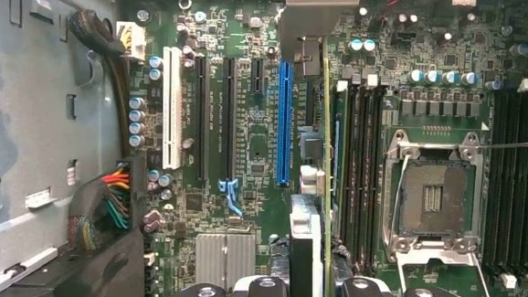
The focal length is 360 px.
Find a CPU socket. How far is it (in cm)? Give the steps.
Pixel: (436, 196)
Edges: (384, 209), (480, 212)
Apparent span = √((480 − 384)² + (212 − 209)²) = 96 px
Real span ≈ 7.6 cm
Depth = focal length × real span / apparent span = 360 × 7.6 / 96 = 28.5 cm
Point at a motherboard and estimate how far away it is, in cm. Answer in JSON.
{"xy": [246, 151], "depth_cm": 27.1}
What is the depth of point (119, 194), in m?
0.242
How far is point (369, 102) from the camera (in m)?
0.266
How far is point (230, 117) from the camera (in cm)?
26.7
